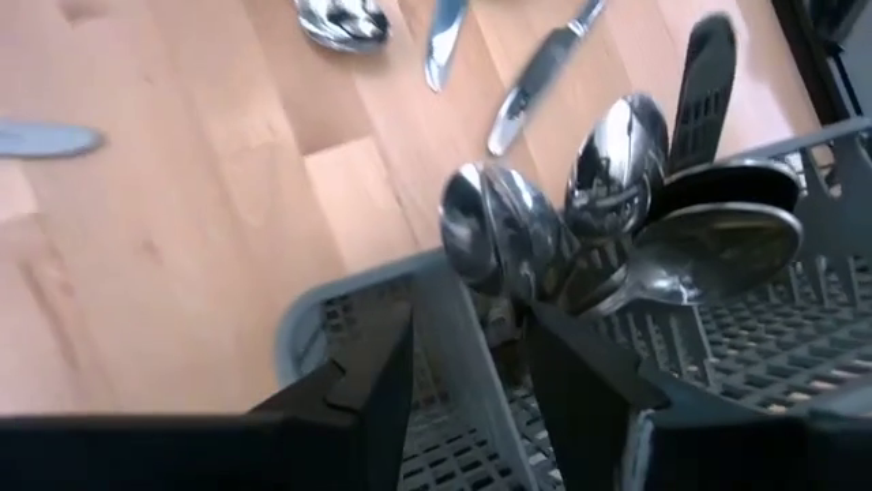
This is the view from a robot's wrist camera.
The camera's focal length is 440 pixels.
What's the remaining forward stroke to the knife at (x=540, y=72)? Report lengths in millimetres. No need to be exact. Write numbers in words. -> Two hundred twenty-four millimetres
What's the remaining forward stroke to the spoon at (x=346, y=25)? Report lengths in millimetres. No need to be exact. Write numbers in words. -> One hundred eighty-nine millimetres
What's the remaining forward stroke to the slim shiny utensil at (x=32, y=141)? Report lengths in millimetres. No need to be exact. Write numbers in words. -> One hundred forty-seven millimetres
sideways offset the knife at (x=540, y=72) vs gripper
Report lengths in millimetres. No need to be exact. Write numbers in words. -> Right: sixty-one millimetres
